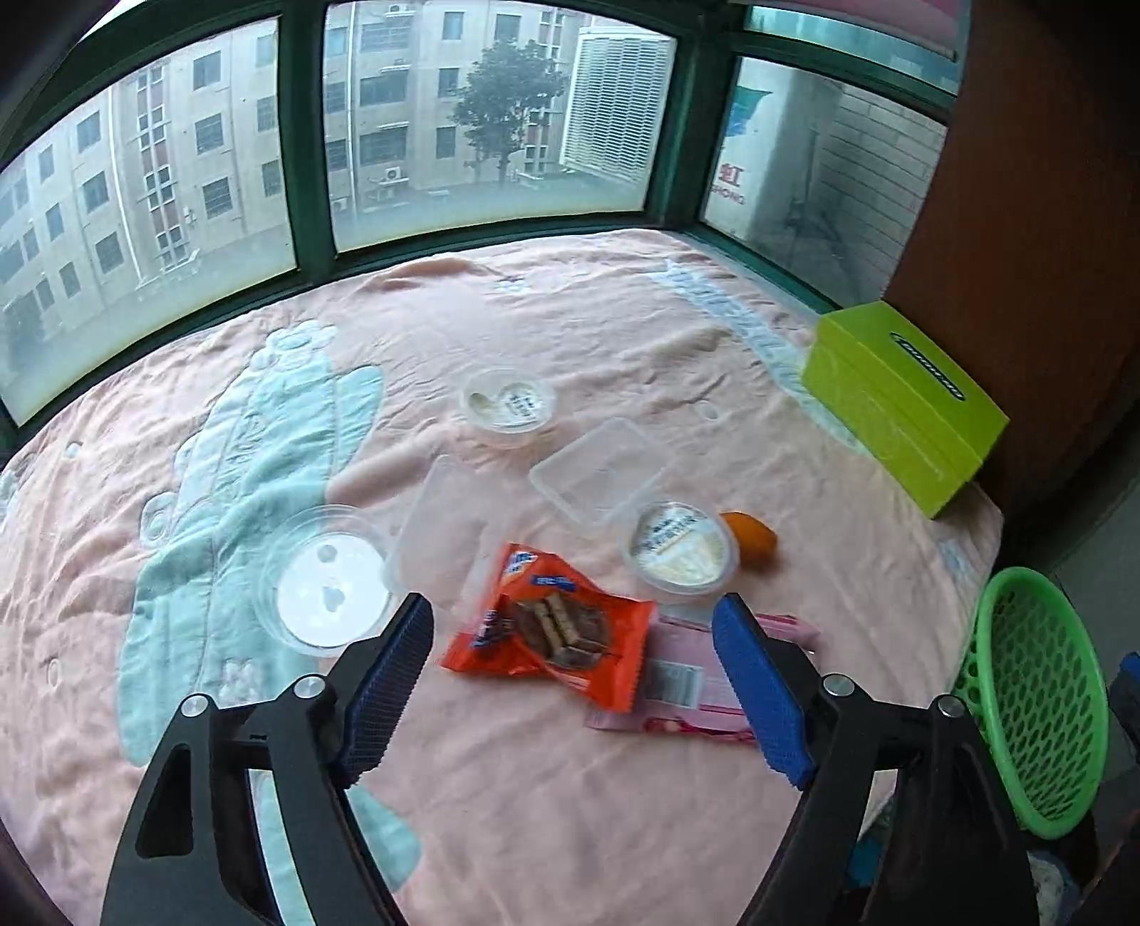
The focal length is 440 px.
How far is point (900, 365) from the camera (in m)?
0.306
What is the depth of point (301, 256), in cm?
43.5
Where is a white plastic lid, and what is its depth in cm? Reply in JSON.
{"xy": [599, 474], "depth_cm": 30.0}
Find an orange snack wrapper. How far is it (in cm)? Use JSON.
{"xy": [548, 618], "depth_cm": 20.0}
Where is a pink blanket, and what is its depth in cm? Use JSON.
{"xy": [543, 818], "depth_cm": 16.3}
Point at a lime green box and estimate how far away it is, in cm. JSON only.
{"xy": [916, 409], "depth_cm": 29.0}
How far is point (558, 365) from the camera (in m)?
0.380
